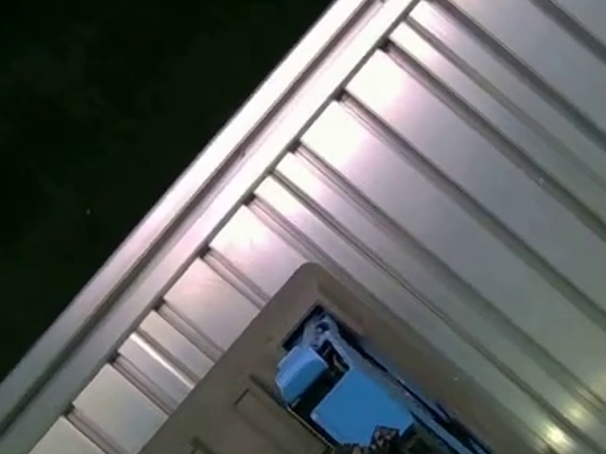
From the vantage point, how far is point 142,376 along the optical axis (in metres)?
0.354

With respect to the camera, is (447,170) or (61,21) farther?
(61,21)

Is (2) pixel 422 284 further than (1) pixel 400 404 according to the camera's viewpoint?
Yes

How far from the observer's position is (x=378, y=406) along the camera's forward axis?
195mm

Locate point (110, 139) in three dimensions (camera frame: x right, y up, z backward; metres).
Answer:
(-0.367, 0.166, -1.188)

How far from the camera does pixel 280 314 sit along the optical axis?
13.60 inches

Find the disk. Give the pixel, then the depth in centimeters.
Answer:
(350,409), 19.5 centimeters

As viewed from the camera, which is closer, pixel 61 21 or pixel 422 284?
pixel 422 284

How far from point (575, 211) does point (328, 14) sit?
0.597ft

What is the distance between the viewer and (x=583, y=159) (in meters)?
0.349

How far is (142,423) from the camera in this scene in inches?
13.86

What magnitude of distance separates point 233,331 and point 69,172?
3.096 feet

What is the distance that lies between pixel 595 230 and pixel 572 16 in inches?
4.92

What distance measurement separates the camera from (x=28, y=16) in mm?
1206

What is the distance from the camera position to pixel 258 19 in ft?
3.867

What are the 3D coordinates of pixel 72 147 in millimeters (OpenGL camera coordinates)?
(-439, 152, -1191)

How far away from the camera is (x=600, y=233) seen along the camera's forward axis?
34.8 cm

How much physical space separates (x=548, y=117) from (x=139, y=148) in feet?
3.119
